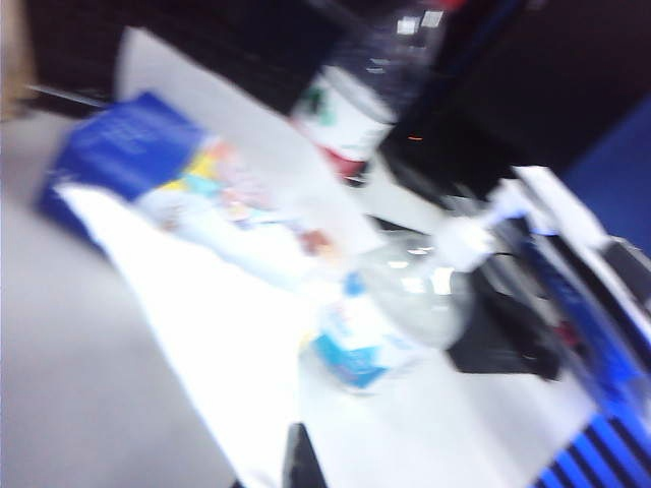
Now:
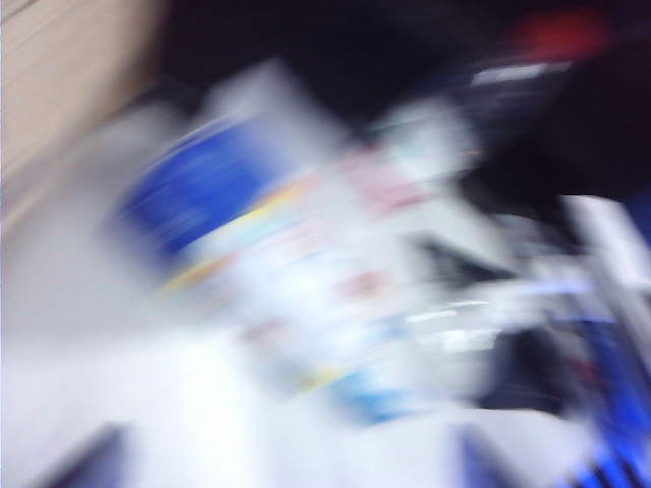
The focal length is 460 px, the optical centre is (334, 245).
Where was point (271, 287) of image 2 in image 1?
[226, 244]
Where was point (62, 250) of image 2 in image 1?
out of view
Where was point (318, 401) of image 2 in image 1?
[297, 371]
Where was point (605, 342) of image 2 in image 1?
[578, 297]
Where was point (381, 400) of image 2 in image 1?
[362, 356]
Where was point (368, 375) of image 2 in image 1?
[345, 332]
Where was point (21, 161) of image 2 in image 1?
out of view
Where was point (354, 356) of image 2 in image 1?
[327, 314]
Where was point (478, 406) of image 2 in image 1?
[465, 369]
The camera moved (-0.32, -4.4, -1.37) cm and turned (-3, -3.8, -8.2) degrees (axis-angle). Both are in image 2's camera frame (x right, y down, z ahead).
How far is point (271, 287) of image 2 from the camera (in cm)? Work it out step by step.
Same point in image 1: (226, 244)
Lens distortion: small
Corrected for the turn = (226, 244) rotated by (3, 3.8, 8.2) degrees = (260, 207)
Disparity in y = 207 − 287 = -80 px
Pixels from centre = 207 − 245 = -38 px
Depth = (focal length × move down − pixels from centre × move ahead) / disparity = (460 × (-4.4) − (-38) × (-1.37)) / (-80) = (-2024 − 52.06) / (-80) = -2076.06 / (-80) = 26.0 cm
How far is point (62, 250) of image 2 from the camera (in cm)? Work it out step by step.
Same point in image 1: out of view, so can't triangulate
Estimated depth ≈ 24.4 cm
